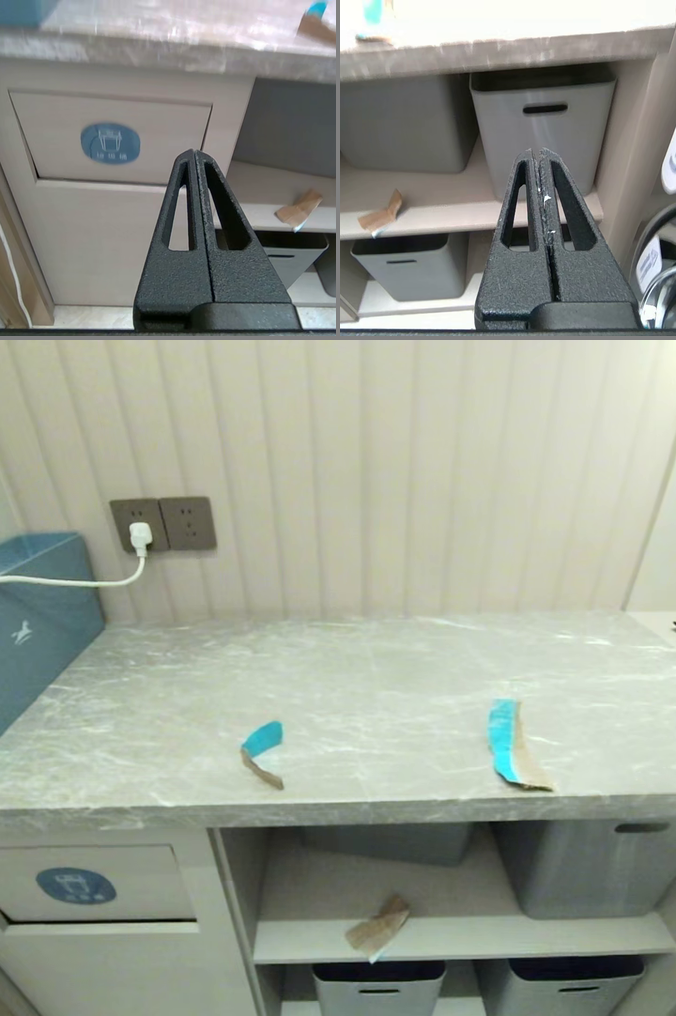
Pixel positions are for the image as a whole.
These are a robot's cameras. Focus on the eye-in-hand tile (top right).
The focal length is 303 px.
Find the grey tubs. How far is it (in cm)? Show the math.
Location: (545, 128)
Edges: (481, 137), (605, 127)
Apparent size = sqrt((605 - 481)^2 + (137 - 127)^2) = 124 px
Physical size ≈ 23.4 cm
Distance from the camera = focal length * physical size / apparent size = 303 * 23.4 / 124 = 57.2 cm
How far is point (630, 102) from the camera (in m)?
0.47
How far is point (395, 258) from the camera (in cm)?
76.4
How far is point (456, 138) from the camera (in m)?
0.72
